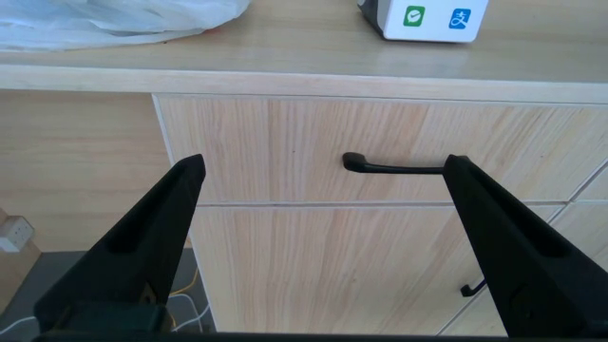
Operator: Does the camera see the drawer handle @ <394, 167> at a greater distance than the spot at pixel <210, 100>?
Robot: yes
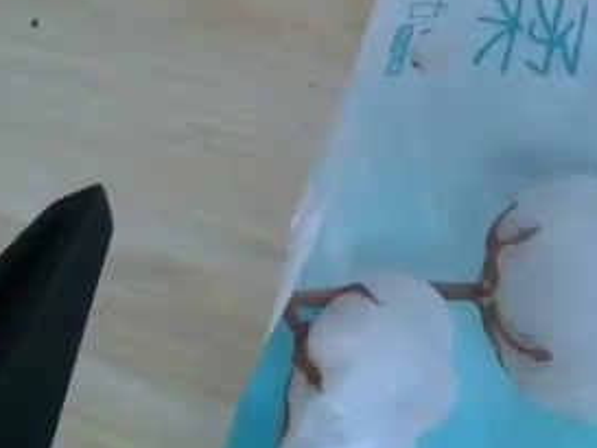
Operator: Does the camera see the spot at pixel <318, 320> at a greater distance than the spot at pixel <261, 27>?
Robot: no
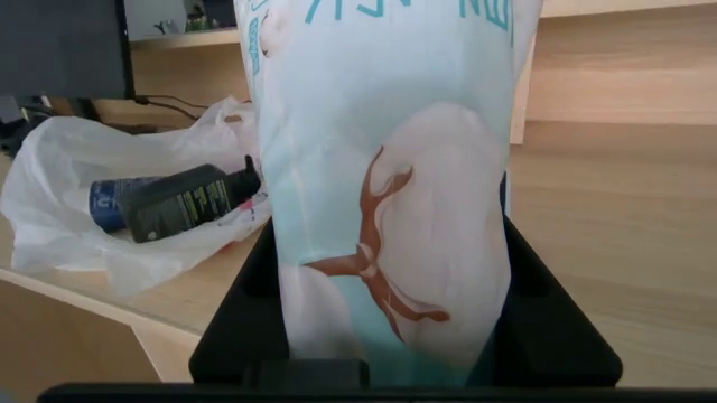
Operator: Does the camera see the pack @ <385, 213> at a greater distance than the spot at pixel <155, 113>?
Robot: no
